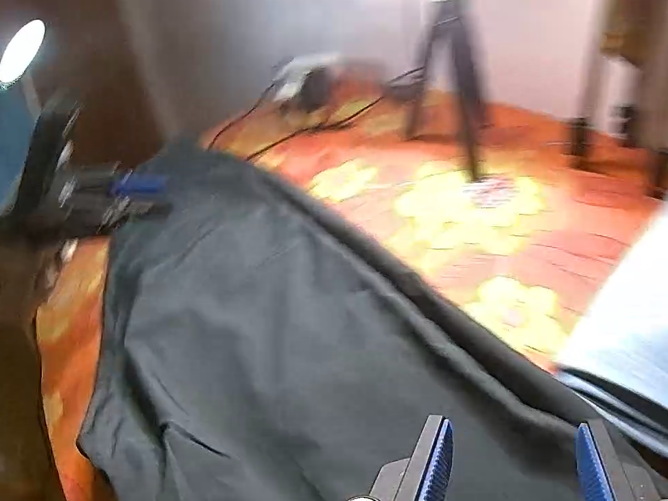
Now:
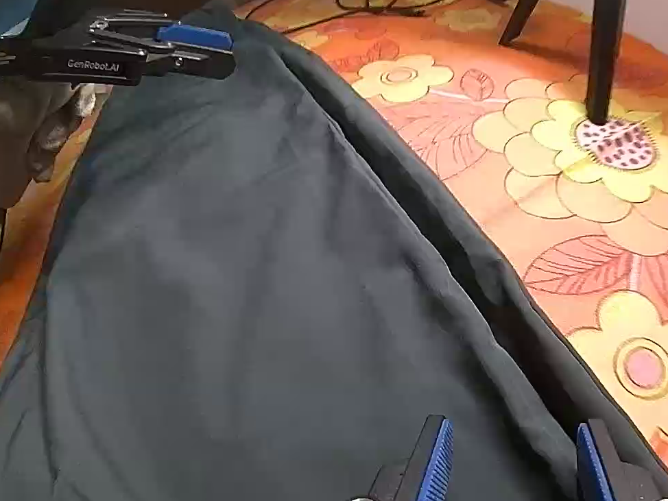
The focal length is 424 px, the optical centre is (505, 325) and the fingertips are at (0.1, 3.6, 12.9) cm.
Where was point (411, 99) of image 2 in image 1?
[351, 194]
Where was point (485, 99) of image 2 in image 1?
[402, 182]
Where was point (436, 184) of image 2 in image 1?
[375, 244]
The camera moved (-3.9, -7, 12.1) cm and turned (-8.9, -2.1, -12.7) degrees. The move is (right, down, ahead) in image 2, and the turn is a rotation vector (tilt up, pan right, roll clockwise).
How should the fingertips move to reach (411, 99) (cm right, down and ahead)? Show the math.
In image 1: (351, 194)
Lens distortion: too large to triangulate
Estimated depth: about 26.5 cm
Right of the camera: about -6.7 cm
Down from the camera: about -16.1 cm
Offset = (right, down, depth) - fingertips = (-6.7, -16.1, 26.5) - (0.1, 3.6, 12.9) = (-6.8, -19.7, 13.6) cm
Between the fingers? no
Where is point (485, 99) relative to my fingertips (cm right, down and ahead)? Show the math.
In image 1: (402, 182)
Lens distortion: too large to triangulate
Estimated depth: about 27.3 cm
Right of the camera: about -1.4 cm
Down from the camera: about -16.2 cm
Offset = (right, down, depth) - fingertips = (-1.4, -16.2, 27.3) - (0.1, 3.6, 12.9) = (-1.5, -19.8, 14.4) cm
Between the fingers? no
